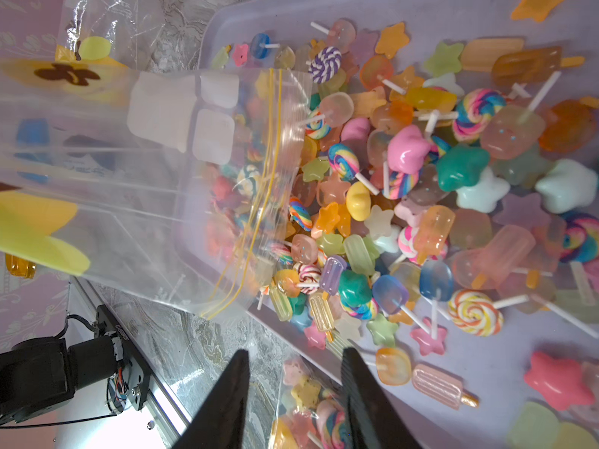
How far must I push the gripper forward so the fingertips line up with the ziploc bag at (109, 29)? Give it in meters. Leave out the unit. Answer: 0.325
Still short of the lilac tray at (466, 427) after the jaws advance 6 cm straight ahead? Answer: No
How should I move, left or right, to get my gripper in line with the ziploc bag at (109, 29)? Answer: left
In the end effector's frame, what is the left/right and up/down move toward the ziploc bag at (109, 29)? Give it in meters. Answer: 0.236 left, 0.145 up
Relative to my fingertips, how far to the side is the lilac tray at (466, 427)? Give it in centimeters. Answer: 10.5 right
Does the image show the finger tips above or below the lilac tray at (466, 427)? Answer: Above
